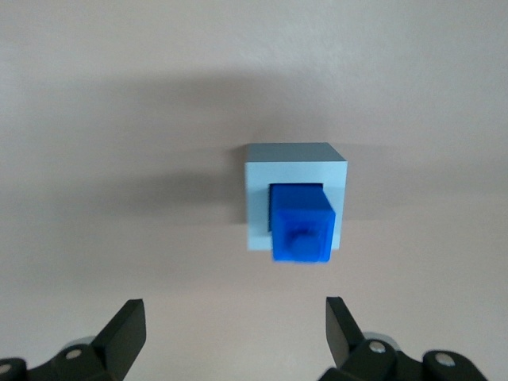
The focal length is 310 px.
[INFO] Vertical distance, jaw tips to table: 22 cm.
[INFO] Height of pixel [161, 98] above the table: 0 cm.
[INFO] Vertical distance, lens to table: 34 cm.
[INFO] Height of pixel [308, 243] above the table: 14 cm.
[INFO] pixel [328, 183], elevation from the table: 8 cm.
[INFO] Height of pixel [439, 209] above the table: 0 cm.
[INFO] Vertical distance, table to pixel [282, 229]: 14 cm.
